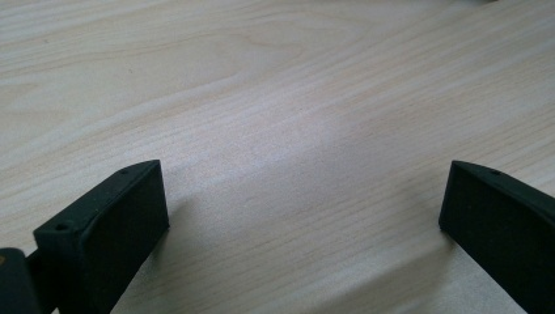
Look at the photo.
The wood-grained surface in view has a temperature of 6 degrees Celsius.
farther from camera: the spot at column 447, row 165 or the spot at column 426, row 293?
spot at column 447, row 165

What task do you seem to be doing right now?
No clear task; nothing is being held.

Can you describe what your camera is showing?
I see two dark gripper fingers held apart over a pale wood-grained surface, with nothing between them and a bit of something dark at the top edge.

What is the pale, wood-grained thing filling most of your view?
A wooden surface, likely a tabletop.

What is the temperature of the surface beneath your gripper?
The surface is at 6 degrees Celsius.

